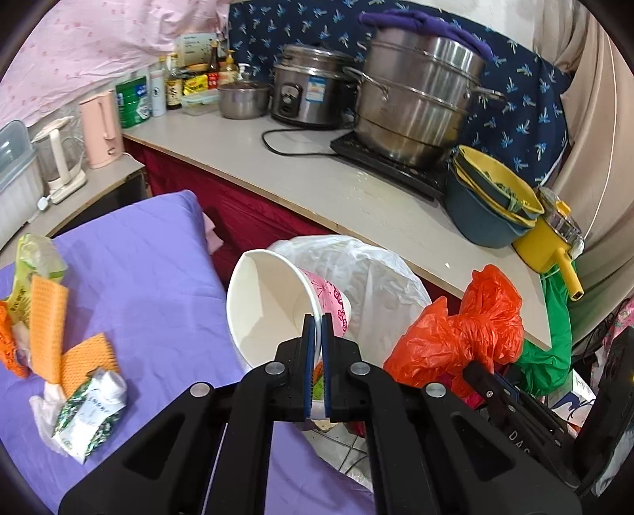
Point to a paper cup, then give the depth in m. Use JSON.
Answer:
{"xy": [277, 305], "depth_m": 0.188}

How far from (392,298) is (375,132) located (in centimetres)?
36.0

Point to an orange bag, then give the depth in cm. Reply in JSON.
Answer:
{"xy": [460, 333], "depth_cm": 16.2}

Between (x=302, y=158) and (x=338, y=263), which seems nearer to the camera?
(x=338, y=263)

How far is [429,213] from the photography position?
47.1 cm

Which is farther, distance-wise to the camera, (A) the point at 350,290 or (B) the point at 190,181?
(B) the point at 190,181

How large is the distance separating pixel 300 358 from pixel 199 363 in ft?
0.718

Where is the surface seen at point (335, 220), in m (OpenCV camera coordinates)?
(0.028, -0.061, 0.394)

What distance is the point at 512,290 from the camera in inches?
6.59

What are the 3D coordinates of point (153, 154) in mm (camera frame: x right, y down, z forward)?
(-551, -344, 624)

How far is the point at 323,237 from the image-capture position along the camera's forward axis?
0.368 meters

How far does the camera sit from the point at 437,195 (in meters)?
0.466

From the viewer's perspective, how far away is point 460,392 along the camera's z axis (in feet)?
0.535

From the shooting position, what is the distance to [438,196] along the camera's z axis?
18.41 inches

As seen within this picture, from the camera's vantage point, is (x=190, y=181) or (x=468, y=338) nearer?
(x=468, y=338)

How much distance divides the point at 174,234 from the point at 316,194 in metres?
0.262

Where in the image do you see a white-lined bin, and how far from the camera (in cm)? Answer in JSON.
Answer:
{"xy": [369, 277], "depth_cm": 37.8}

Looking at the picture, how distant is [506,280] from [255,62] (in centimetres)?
122.9

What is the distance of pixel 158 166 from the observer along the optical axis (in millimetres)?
669

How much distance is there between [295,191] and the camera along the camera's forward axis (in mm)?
428
